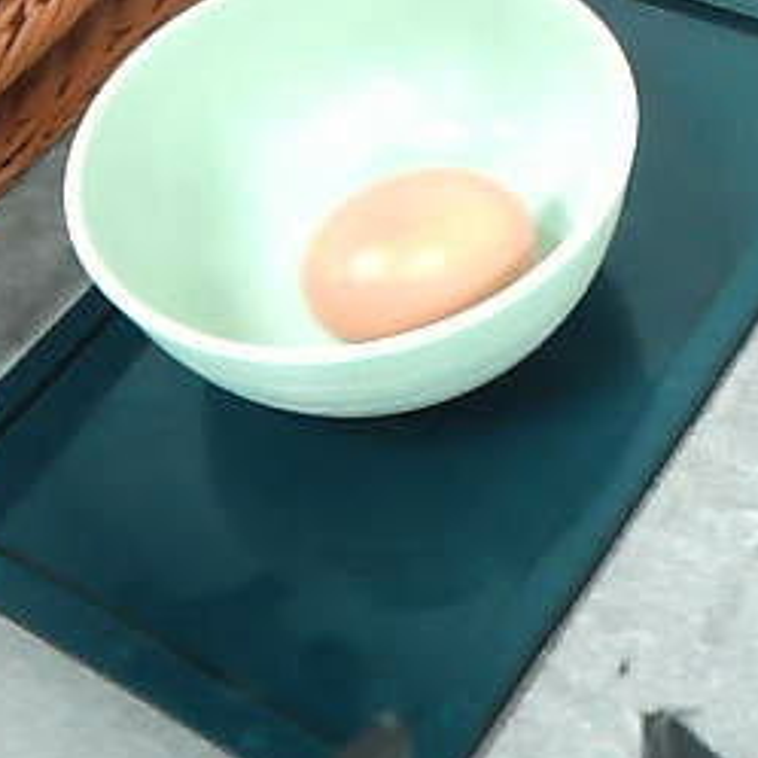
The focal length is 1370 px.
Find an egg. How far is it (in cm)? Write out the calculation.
Pixel: (427, 238)
Endpoints: (305, 284), (527, 210)
Span in pixels = √((527 - 305)² + (284 - 210)²) = 234 px
True span ≈ 5.7 cm
Depth = focal length × true span / span in pixels = 1370 × 5.7 / 234 = 33.4 cm
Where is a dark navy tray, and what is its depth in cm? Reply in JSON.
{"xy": [287, 579], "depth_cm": 32.4}
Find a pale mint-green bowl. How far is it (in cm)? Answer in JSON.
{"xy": [333, 71], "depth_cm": 35.6}
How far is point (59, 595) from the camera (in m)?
0.326
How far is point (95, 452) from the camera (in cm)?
35.1
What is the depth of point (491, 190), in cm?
32.8
